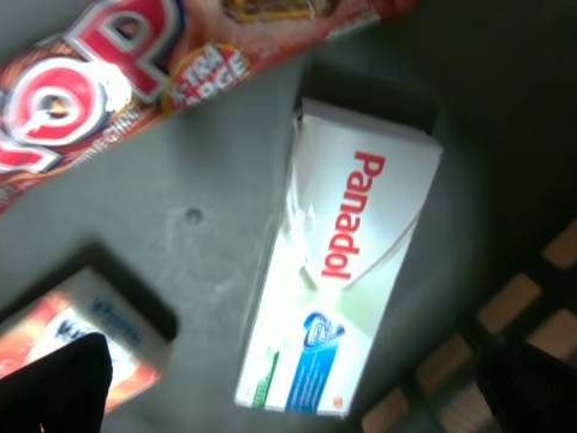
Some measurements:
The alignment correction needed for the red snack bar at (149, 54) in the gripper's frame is 0.044 m to the left and 0.065 m up.
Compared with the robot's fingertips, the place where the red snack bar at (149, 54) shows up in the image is higher.
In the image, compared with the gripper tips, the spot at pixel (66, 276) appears higher.
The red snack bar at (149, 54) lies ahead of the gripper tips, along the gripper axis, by 0.056 m.
